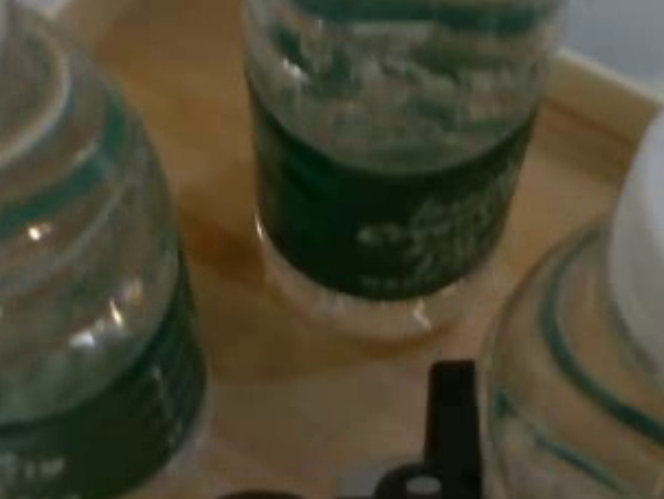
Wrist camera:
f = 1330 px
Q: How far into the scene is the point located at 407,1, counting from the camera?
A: 213 mm.
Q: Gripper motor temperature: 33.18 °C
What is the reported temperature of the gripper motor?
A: 33.18 °C
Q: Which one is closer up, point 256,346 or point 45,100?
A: Point 45,100.
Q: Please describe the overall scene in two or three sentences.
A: Three transparent containers with green bands or labels stand on a light brown wooden surface, one on the left, one near the top centre and one on the right. The container on the right has a white top that is partly visible. A black object, probably part of the gripper, appears at the bottom edge, and the image is somewhat blurry.
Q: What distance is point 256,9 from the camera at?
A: 238 mm.
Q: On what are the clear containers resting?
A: On a wooden surface.
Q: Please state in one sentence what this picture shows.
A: The picture shows three clear containers with green markings on a light brown wooden surface, with part of a black object at the bottom edge.
